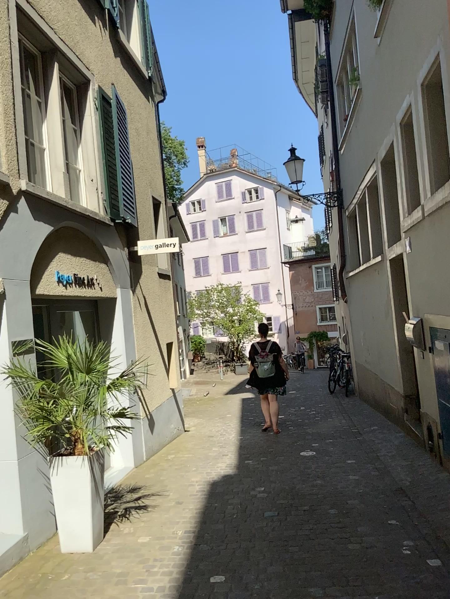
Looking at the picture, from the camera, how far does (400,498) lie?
417 centimetres

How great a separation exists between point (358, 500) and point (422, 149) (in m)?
3.10

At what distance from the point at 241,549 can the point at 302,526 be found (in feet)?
1.89

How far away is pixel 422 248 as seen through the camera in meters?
4.66

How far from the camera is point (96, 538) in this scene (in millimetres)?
3676

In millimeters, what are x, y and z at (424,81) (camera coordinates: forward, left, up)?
(4289, -1704, 1858)

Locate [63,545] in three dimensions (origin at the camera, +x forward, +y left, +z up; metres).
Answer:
(3.70, 1.21, -1.84)

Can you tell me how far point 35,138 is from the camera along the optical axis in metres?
4.38

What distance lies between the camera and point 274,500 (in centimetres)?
436

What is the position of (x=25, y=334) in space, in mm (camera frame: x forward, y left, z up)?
(3930, 1576, -291)

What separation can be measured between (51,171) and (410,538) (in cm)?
422

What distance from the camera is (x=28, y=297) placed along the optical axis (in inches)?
156

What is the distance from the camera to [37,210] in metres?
4.28

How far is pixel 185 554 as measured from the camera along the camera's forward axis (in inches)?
135

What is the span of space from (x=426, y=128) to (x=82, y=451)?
388 centimetres

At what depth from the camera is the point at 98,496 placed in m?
3.77
